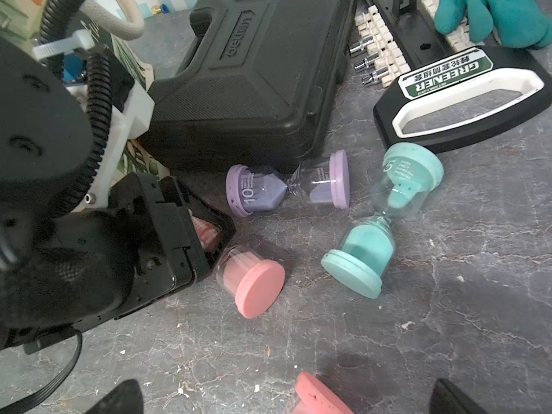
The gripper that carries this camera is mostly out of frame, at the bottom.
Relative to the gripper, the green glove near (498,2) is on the right.
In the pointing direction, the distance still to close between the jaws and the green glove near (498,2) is 26 centimeters.
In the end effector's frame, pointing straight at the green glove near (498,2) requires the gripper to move up.
